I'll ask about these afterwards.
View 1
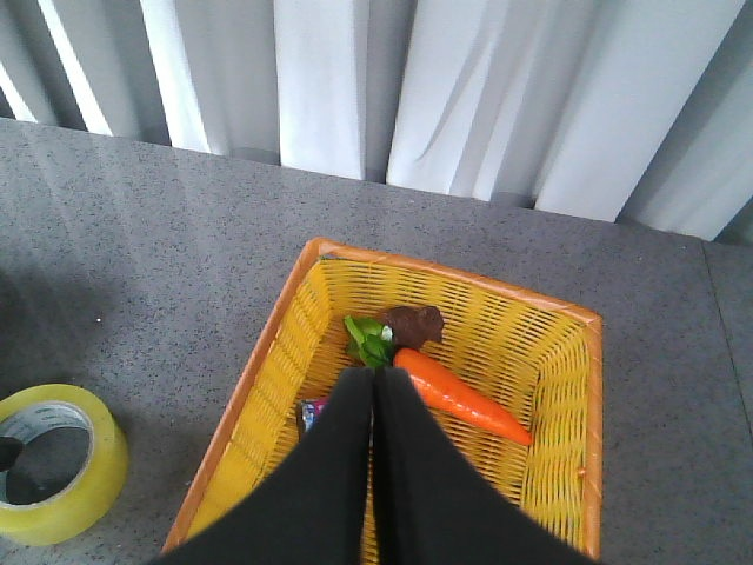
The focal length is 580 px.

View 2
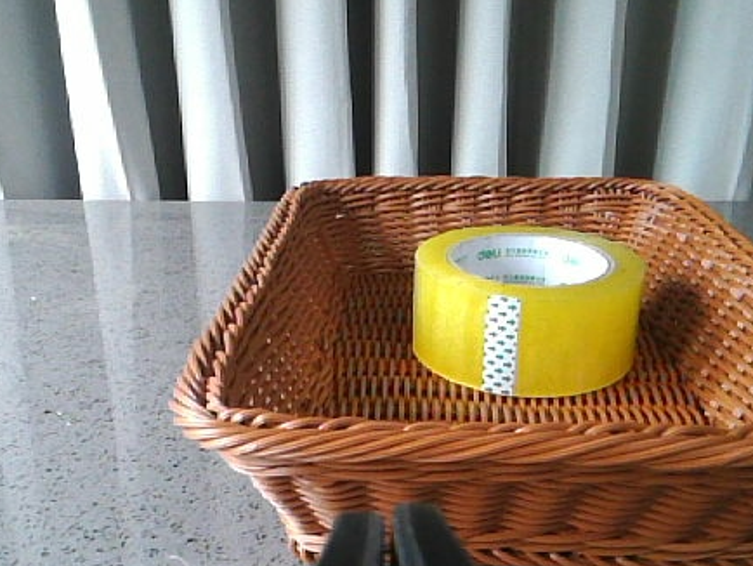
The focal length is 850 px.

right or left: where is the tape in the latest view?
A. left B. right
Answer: B
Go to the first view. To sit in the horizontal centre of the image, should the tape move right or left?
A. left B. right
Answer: B
